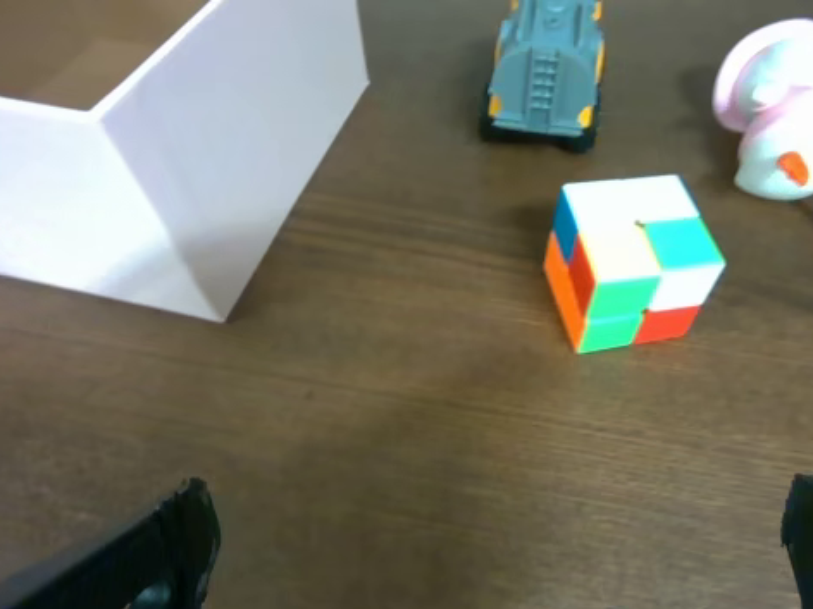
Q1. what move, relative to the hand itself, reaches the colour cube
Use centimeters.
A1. 5.3 centimeters right, 0.3 centimeters up, 11.9 centimeters forward

